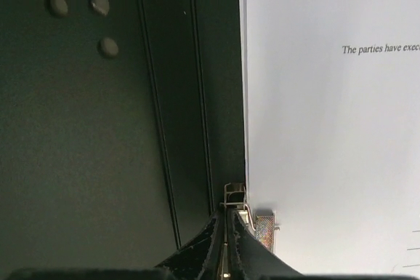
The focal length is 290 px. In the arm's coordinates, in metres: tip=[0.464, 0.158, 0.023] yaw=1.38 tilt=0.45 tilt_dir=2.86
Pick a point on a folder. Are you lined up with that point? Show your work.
Folder: pixel (87, 145)
Going straight down, the gripper lands at: (225, 212)
Error right in the image: about -0.063 m
Error up in the image: about 0.039 m
Image right, in the arm's axes = (cos(yaw), sin(yaw)) = (cos(1.38), sin(1.38)) = (0.190, 0.982)
Image up, in the arm's axes = (-sin(yaw), cos(yaw)) = (-0.982, 0.190)
Move = error right * image right + error up * image up = -0.063 * (0.190, 0.982) + 0.039 * (-0.982, 0.190) = (-0.050, -0.054) m
Goal = tip + move = (0.464, 0.158) + (-0.050, -0.054) = (0.414, 0.104) m
Distance to move = sqrt((-0.050)^2 + (-0.054)^2) = 0.074 m
Lined up (within 0.02 m)? 0.074 >= 0.02, so no
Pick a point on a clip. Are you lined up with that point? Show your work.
Clip: pixel (234, 192)
Going straight down, the gripper lands at: (225, 212)
Error right in the image: about 0.005 m
Error up in the image: about 0.013 m
Image right, in the arm's axes = (cos(yaw), sin(yaw)) = (cos(1.38), sin(1.38)) = (0.190, 0.982)
Image up, in the arm's axes = (-sin(yaw), cos(yaw)) = (-0.982, 0.190)
Move = error right * image right + error up * image up = 0.005 * (0.190, 0.982) + 0.013 * (-0.982, 0.190) = (-0.012, 0.007) m
Goal = tip + move = (0.464, 0.158) + (-0.012, 0.007) = (0.452, 0.165) m
Distance to move = sqrt((-0.012)^2 + 0.007^2) = 0.014 m
Lined up (within 0.02 m)? 0.014 < 0.02, so yes
